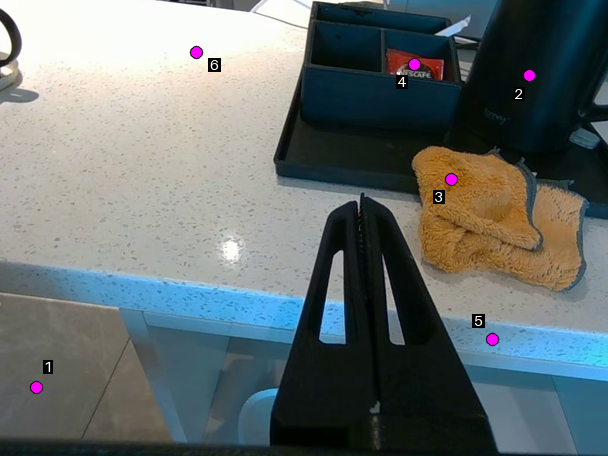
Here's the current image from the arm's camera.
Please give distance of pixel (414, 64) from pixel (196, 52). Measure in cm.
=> I get 29.4 centimeters.
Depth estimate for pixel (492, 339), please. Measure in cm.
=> That's 26.4 centimeters.
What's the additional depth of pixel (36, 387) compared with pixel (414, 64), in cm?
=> About 63.5 centimeters further away.
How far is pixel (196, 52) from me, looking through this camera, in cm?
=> The camera is 55.0 centimeters from pixel (196, 52).
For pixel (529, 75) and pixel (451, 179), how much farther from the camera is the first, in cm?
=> 6.4 centimeters farther.
